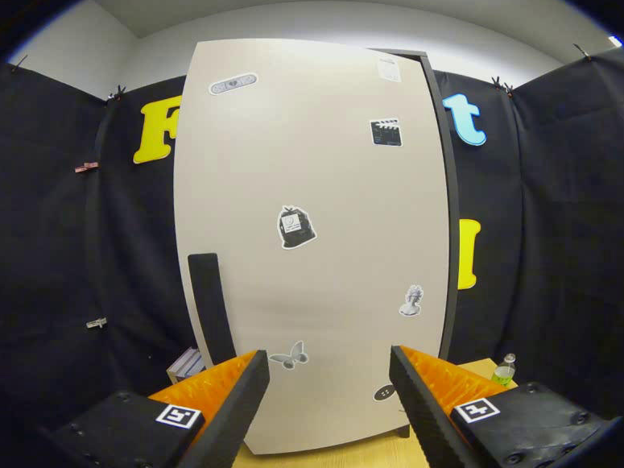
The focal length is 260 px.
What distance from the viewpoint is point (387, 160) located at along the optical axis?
1.104 feet

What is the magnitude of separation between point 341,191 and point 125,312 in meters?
0.91

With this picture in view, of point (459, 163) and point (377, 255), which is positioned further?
point (459, 163)

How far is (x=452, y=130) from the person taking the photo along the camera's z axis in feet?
2.95

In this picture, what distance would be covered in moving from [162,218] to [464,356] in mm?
1428

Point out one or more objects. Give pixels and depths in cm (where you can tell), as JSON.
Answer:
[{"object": "black vertical handle", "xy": [210, 307]}, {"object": "tall beige shoe cabinet", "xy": [320, 182], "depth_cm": 31.6}]

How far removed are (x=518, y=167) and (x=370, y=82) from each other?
105.4 cm

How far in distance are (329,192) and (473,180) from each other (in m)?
0.90

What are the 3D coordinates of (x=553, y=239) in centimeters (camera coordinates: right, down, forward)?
(100.6, 1.7, 75.9)

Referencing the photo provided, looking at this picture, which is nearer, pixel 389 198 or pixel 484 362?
pixel 389 198

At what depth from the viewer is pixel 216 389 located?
0.10m

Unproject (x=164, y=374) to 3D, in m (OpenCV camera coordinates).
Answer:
(-0.577, 0.604, 0.757)

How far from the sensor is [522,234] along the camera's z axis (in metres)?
0.93

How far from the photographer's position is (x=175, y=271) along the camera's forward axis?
0.78m

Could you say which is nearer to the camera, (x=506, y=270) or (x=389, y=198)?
(x=389, y=198)

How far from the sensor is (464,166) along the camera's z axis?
916 mm

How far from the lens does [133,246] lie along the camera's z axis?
761 millimetres

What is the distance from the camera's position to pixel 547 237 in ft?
2.59
